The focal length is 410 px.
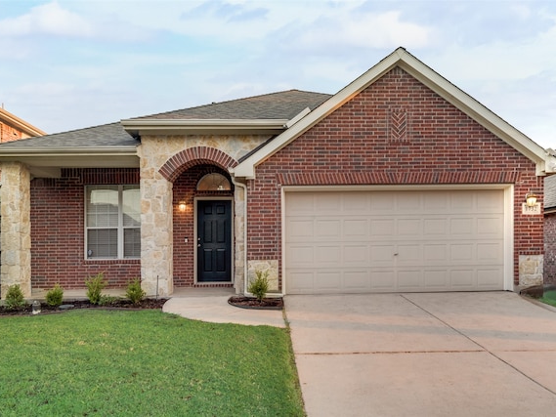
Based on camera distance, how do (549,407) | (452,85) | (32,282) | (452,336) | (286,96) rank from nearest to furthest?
1. (549,407)
2. (452,336)
3. (452,85)
4. (32,282)
5. (286,96)

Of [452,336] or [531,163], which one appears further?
[531,163]

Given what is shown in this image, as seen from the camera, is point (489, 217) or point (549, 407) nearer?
point (549, 407)

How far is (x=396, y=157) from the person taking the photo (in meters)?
8.74

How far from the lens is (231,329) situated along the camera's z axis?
6.15 metres

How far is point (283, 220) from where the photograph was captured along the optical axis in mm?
8796

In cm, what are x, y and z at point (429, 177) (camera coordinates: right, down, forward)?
(319, -66, 876)

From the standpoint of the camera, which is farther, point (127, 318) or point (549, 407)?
point (127, 318)

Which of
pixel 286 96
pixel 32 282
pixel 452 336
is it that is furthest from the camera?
pixel 286 96

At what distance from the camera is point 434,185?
886cm

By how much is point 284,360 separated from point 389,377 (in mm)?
1214

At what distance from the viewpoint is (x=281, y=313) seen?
7380 mm

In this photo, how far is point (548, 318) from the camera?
7063mm

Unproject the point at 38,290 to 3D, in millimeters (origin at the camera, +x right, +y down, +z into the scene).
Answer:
(-5999, 2057, 10126)

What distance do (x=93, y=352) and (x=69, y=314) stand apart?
275cm

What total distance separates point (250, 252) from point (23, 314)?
4446 mm

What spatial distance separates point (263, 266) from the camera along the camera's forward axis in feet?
28.1

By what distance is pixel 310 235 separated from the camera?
900 cm

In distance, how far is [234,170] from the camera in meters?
8.35

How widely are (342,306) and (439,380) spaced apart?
11.4 feet

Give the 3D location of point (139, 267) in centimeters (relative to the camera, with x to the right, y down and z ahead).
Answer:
(-360, 152, 1055)

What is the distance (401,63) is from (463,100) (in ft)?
4.88

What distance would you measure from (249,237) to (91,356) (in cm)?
428
